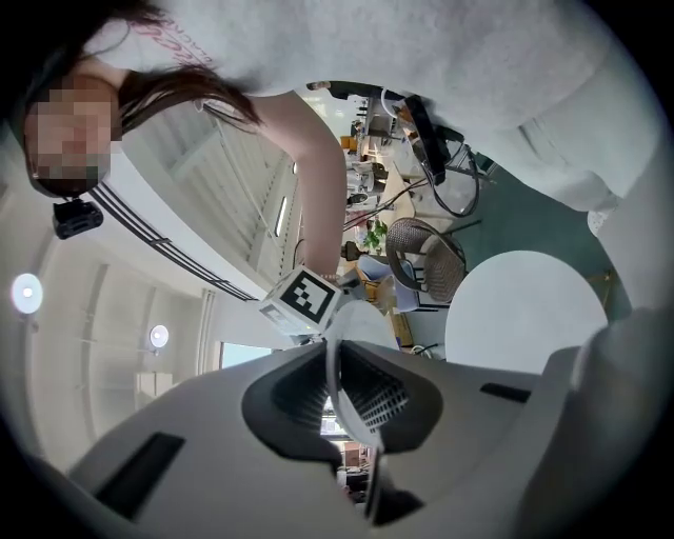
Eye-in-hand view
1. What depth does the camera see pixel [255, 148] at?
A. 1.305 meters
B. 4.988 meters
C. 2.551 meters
C.
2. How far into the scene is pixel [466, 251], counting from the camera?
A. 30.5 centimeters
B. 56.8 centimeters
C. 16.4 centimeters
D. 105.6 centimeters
D.
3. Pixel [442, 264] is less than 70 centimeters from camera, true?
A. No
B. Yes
A.
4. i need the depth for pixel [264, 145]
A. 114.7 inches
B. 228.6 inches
A.
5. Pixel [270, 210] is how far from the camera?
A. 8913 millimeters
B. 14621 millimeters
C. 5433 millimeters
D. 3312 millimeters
D.
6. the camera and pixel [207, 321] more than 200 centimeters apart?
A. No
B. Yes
B.
